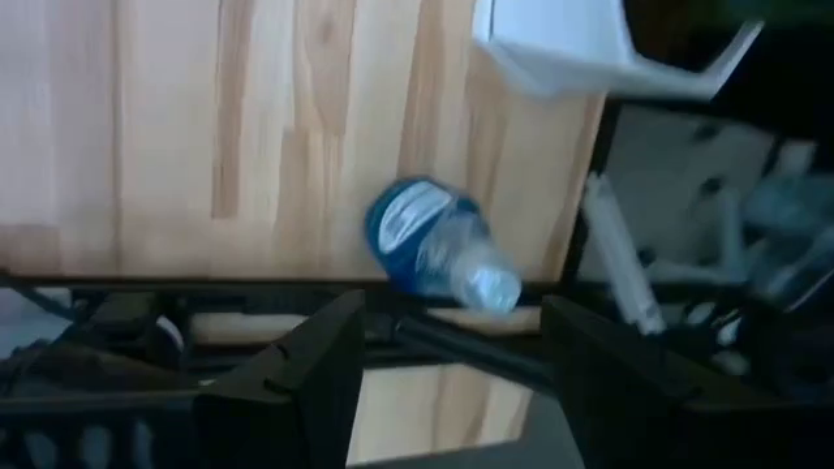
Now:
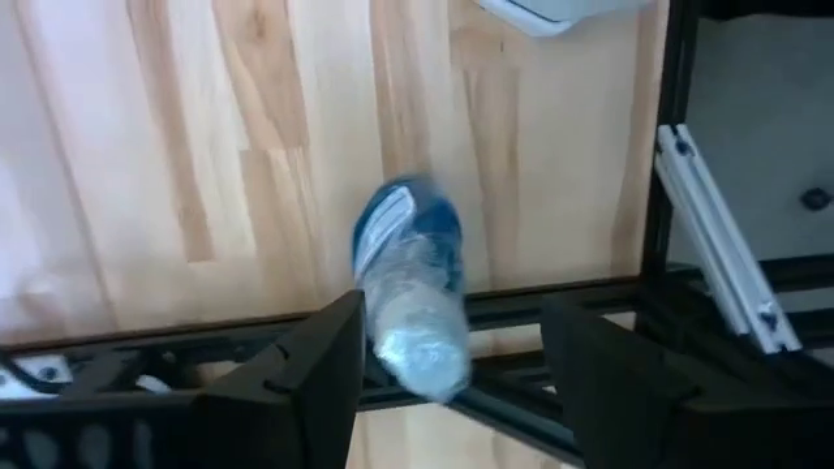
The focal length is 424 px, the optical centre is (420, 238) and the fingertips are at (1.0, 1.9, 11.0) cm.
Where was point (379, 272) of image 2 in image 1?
[434, 239]
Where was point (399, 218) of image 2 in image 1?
[436, 202]
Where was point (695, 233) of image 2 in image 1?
[605, 253]
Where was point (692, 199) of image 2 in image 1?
[607, 229]
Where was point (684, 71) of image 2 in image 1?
[608, 140]
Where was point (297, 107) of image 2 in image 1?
[342, 104]
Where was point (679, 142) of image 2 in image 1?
[601, 187]
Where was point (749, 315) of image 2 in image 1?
[640, 312]
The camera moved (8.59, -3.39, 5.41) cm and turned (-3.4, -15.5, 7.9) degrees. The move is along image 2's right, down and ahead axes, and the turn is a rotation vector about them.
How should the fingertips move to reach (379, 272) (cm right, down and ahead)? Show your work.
In image 1: (434, 239)
Lens distortion: small
Without the rotation = (434, 239) rotated by (3.4, 15.5, -7.9) degrees = (551, 203)
Disparity in x = 551 − 379 = 172 px
Pixels from centre = 551 − 420 = 131 px
Depth = (focal length × move right − pixels from centre × move ahead) / disparity = (424 × 8.59 − 131 × 5.41) / 172 = (3642.16 − 708.71) / 172 = 2933.45 / 172 = 17.1 cm
Right of the camera = (x − centre x) × depth / focal length = (379 − 420) × 17.1 / 424 = -1.7 cm
Down from the camera = (y − centre y) × depth / focal length = (272 − 238) × 17.1 / 424 = 1.4 cm
From the fingertips = (right, down, depth) − fingertips = (-1.7, 1.4, 17.1) − (1.0, 1.9, 11.0) = (-2.7, -0.5, 6.1) cm
If I closed now, would that point be between the fingertips? no
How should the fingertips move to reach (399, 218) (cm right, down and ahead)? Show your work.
In image 1: (436, 202)
Lens distortion: small
Without the rotation = (436, 202) rotated by (3.4, 15.5, -7.9) degrees = (548, 164)
Disparity in x = 548 − 399 = 149 px
Pixels from centre = 548 − 420 = 128 px
Depth = (focal length × move right − pixels from centre × move ahead) / disparity = (424 × 8.59 − 128 × 5.41) / 149 = (3642.16 − 692.48) / 149 = 2949.68 / 149 = 19.8 cm
Right of the camera = (x − centre x) × depth / focal length = (399 − 420) × 19.8 / 424 = -1.0 cm
Down from the camera = (y − centre y) × depth / focal length = (218 − 238) × 19.8 / 424 = -0.9 cm
From the fingertips = (right, down, depth) − fingertips = (-1.0, -0.9, 19.8) − (1.0, 1.9, 11.0) = (-2.0, -2.8, 8.8) cm
If I closed now, would that point be between the fingertips? no
